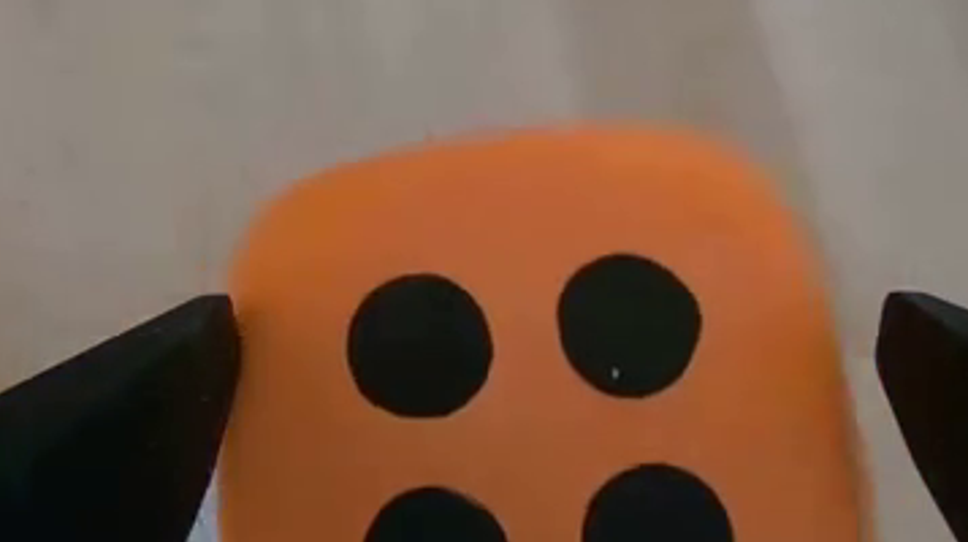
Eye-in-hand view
From the end effector's own viewpoint, up or down to point at the orange dotted die?

down

